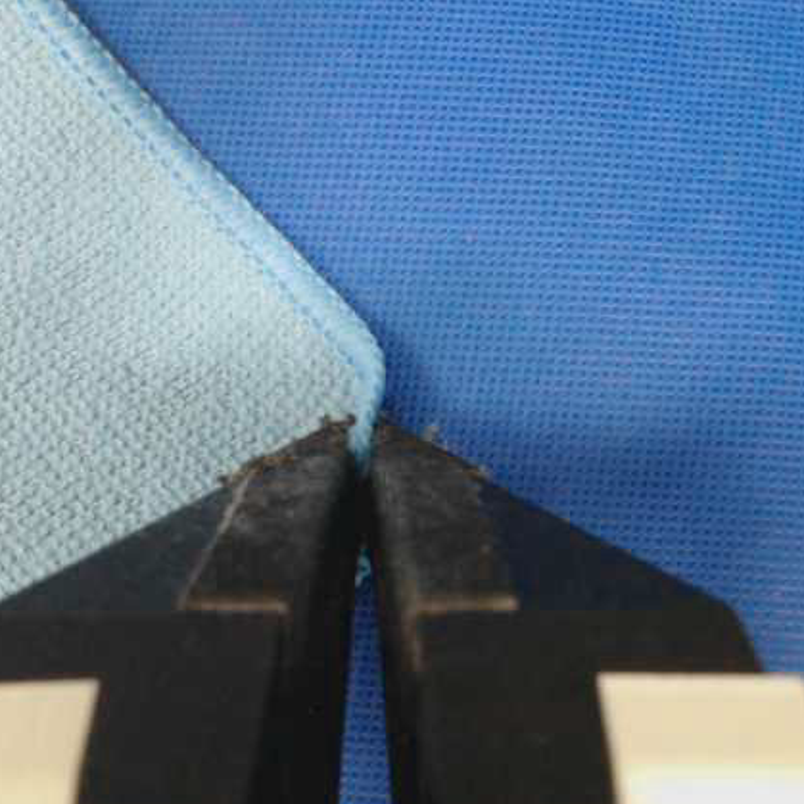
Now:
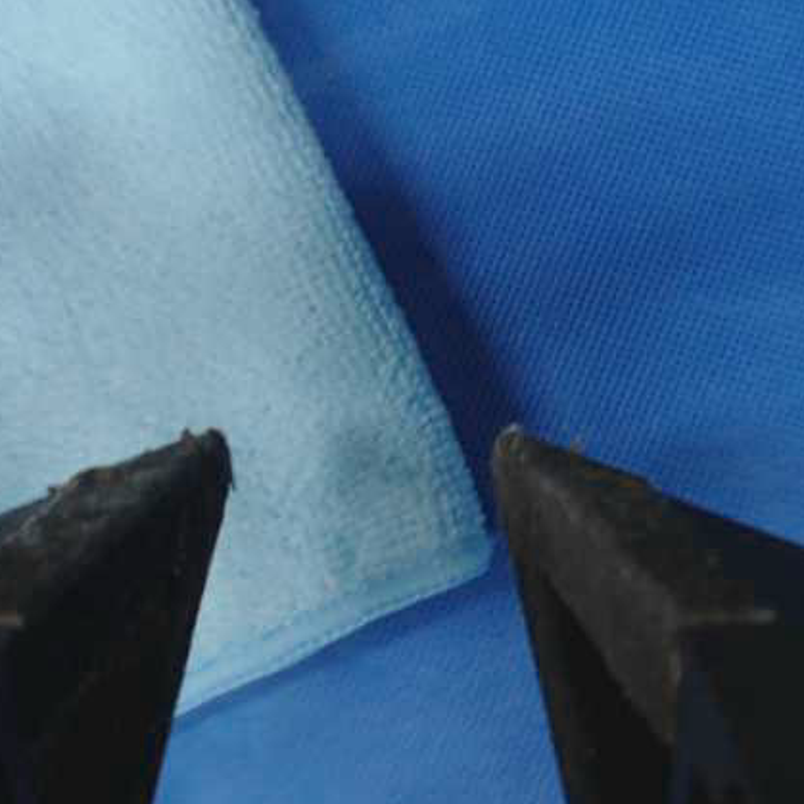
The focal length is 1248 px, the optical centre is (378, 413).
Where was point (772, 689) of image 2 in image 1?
on the gripper
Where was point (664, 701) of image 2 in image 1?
on the gripper
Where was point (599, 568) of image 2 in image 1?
on the gripper
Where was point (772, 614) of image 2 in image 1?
on the gripper
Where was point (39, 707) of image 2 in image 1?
on the gripper
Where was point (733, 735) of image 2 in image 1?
on the gripper
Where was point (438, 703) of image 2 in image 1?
out of view
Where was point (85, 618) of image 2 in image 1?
on the gripper
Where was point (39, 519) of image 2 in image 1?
on the gripper
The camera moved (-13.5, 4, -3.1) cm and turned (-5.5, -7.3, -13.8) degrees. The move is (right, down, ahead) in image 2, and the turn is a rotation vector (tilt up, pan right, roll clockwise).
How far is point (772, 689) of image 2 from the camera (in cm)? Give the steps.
In image 1: it moves with the camera, so can't triangulate
Estimated depth: about 8.1 cm
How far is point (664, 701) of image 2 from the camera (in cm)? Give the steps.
In image 1: it moves with the camera, so can't triangulate
Estimated depth: about 9.7 cm
